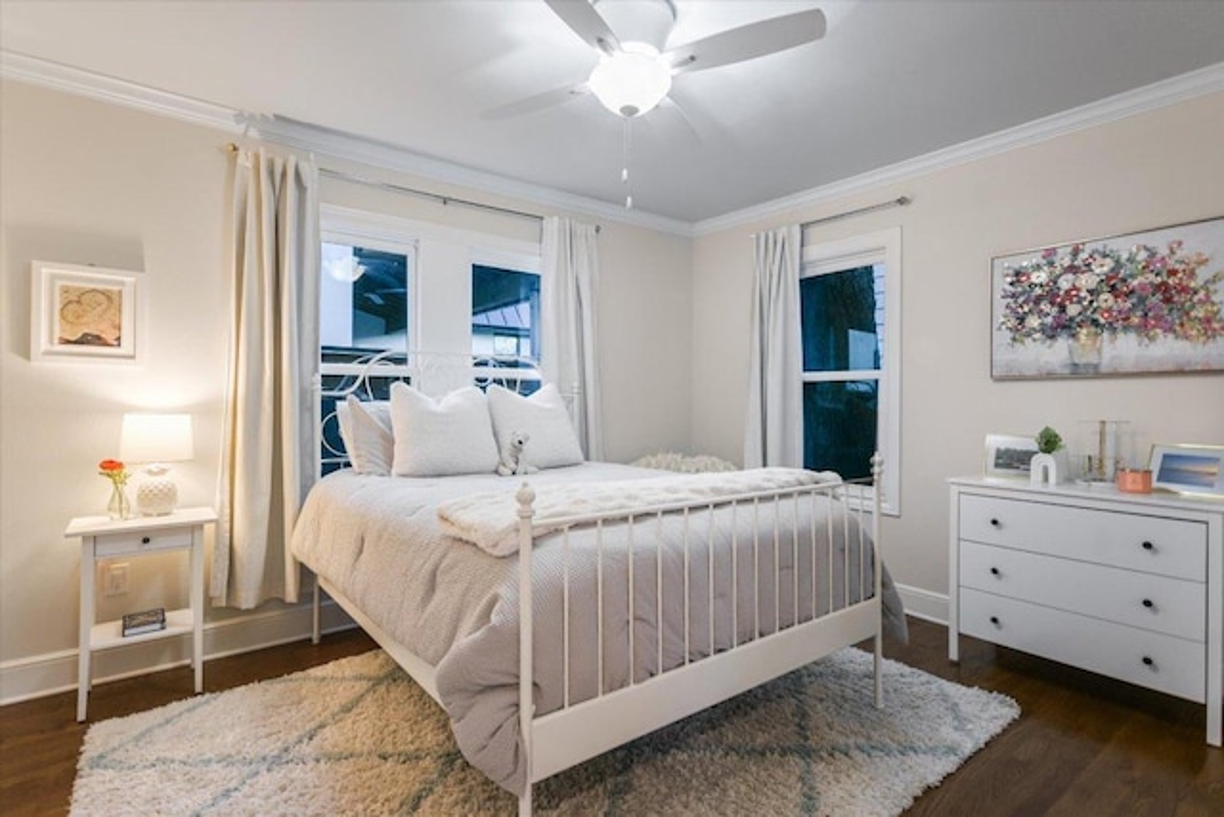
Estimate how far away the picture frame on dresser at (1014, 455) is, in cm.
291.0
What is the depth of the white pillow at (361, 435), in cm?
295.7
